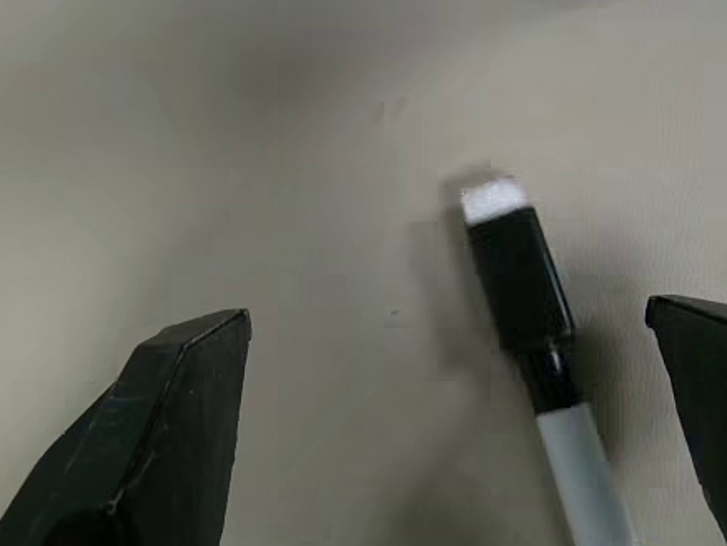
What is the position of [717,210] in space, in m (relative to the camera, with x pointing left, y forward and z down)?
(-0.064, 0.116, -0.011)

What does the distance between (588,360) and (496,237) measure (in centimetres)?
2.7

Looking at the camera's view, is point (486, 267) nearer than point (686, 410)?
No

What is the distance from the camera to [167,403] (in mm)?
70

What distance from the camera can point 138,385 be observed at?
0.073 m

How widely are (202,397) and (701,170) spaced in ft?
0.315

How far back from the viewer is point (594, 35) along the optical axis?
12.7cm

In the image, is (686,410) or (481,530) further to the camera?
(481,530)

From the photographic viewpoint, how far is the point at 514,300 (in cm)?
11.4

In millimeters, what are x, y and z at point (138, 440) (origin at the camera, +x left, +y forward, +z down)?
(22, 65, 16)

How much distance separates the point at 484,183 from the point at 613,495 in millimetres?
59

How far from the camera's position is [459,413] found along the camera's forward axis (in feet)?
0.398

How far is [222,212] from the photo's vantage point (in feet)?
0.467

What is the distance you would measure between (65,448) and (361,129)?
90 mm

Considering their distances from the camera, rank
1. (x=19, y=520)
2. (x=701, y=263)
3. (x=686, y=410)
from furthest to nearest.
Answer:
1. (x=701, y=263)
2. (x=686, y=410)
3. (x=19, y=520)

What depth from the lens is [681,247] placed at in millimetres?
116

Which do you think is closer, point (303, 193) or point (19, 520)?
point (19, 520)

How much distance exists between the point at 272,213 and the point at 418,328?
0.131 feet

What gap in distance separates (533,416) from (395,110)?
0.067 meters

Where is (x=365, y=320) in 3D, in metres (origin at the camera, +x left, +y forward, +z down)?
(0.000, 0.129, 0.009)

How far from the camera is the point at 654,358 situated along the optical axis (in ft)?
0.373

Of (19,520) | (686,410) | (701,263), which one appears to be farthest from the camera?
(701,263)

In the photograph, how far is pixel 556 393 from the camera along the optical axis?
0.363 ft
